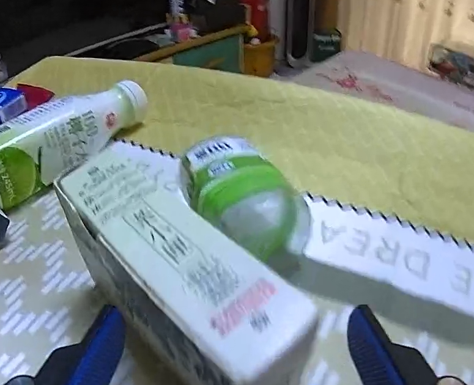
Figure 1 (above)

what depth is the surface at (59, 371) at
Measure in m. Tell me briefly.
0.076 metres.
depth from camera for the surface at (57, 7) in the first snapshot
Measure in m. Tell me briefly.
Close to 1.453 metres.
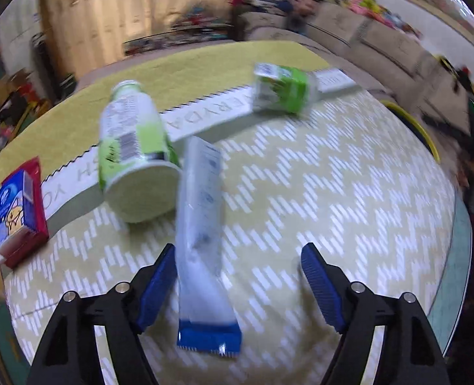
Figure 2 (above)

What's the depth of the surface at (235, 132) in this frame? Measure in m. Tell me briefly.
Maybe 0.184 metres.
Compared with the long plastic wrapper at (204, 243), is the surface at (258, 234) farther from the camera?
Yes
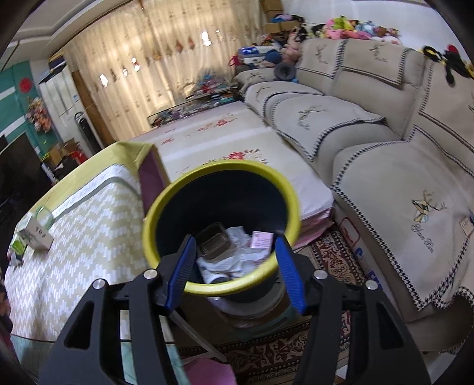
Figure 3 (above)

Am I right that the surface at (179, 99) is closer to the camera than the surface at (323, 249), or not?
No
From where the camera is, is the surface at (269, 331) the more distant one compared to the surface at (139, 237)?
Yes
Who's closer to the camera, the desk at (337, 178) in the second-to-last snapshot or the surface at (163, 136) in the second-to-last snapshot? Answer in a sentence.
That's the surface at (163, 136) in the second-to-last snapshot.
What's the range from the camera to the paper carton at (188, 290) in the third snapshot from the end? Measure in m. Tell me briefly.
Close to 0.108 metres.
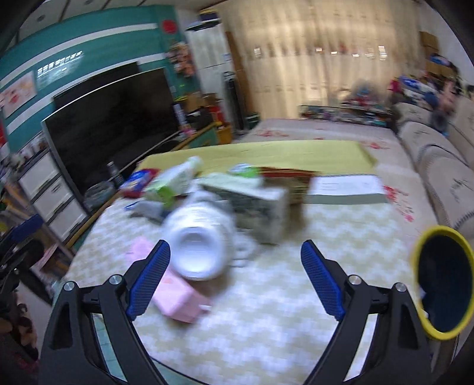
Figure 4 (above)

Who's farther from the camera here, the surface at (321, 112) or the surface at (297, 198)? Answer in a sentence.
The surface at (321, 112) is farther.
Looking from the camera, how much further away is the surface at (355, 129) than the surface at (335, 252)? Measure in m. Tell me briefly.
Roughly 1.473 metres farther from the camera.
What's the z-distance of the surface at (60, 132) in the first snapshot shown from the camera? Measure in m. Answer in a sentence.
It's roughly 0.256 metres from the lens.
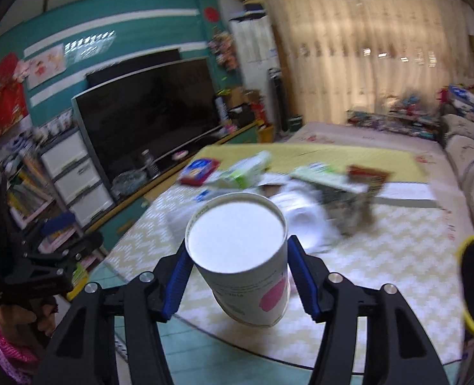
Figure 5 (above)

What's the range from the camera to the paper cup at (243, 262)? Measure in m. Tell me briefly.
About 0.086 metres from the camera.
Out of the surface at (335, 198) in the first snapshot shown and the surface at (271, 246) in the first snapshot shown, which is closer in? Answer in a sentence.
The nearer one is the surface at (271, 246) in the first snapshot shown.
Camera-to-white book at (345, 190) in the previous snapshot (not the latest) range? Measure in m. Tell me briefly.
0.274 metres, roughly.
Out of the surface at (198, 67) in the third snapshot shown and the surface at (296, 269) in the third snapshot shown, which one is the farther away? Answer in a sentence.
The surface at (198, 67) in the third snapshot shown is deeper.
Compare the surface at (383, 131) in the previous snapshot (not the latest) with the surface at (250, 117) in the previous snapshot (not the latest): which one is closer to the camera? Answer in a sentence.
The nearer one is the surface at (383, 131) in the previous snapshot (not the latest).
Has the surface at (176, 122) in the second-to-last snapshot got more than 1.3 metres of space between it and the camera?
Yes
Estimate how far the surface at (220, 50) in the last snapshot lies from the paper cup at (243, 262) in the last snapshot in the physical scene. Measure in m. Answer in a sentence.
It comes to 2.679 metres.
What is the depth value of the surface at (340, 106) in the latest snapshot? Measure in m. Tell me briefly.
2.347 metres from the camera.
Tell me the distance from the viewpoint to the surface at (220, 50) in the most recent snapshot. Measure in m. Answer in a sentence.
The depth is 2.026 metres.
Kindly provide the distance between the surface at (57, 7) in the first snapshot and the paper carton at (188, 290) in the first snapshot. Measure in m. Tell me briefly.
roughly 1.814 metres
